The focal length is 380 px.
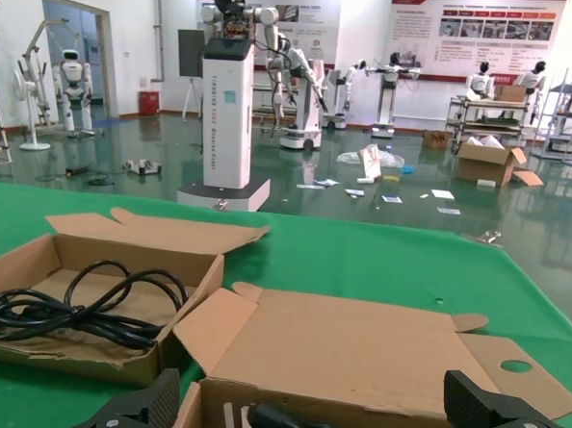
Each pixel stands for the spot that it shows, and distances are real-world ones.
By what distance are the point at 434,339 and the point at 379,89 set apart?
668.7 centimetres

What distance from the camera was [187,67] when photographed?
6970 mm

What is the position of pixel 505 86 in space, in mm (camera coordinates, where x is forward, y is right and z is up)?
(5738, 3323, 1943)

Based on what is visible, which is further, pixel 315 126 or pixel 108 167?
pixel 315 126

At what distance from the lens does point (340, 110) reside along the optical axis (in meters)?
6.731

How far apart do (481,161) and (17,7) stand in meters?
6.140

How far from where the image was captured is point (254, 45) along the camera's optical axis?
101.86 inches

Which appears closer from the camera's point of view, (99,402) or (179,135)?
(99,402)

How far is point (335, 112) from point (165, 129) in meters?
2.950

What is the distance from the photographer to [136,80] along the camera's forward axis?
22.318ft

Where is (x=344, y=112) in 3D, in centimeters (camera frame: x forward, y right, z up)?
(669.5, 102.5, 179.6)

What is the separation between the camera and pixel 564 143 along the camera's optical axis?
5430mm

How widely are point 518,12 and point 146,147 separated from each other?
6014 millimetres

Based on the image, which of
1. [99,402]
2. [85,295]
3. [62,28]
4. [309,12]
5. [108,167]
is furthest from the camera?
[309,12]

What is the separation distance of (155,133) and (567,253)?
5.459 m

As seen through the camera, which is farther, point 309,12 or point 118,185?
point 309,12

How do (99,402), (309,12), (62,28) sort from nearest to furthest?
(99,402) → (62,28) → (309,12)

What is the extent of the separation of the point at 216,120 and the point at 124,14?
523.4cm

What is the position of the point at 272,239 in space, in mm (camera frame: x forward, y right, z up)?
(675, -25, -45)

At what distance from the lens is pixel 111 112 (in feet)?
21.916

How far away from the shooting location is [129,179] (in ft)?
12.671

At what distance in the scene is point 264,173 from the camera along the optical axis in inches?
166.71

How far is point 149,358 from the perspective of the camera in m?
0.311
